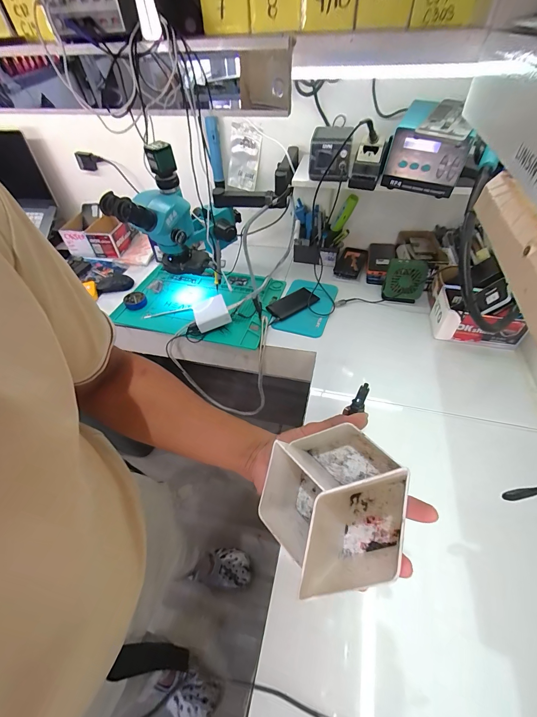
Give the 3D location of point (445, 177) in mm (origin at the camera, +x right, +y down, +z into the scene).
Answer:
(350, -357, 599)

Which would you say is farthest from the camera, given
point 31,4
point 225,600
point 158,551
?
point 225,600

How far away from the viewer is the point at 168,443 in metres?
0.367

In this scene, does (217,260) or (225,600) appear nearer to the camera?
(217,260)

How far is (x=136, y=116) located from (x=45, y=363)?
588 mm

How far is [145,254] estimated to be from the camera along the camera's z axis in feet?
3.350

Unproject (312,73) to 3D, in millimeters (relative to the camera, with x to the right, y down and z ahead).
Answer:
(75, -486, 517)

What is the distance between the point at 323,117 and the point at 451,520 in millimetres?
895

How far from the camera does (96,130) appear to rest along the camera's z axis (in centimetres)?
89.6

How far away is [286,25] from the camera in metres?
0.508

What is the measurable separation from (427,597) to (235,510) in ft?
3.259

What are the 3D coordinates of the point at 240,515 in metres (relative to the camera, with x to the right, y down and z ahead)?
(-0.120, 0.669, 1.289)

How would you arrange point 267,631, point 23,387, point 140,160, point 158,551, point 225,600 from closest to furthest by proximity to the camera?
point 23,387, point 267,631, point 158,551, point 140,160, point 225,600

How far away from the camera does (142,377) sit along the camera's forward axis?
369mm

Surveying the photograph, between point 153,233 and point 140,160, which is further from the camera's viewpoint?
point 140,160

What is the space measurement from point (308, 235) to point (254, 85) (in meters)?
0.406

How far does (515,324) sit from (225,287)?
28.38 inches

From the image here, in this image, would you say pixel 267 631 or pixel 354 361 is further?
pixel 354 361

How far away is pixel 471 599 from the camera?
42.4 centimetres

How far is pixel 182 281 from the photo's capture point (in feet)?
3.092

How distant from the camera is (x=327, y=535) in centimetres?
28.2

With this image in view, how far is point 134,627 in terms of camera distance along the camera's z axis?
428 mm

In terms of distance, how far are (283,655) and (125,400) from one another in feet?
1.269
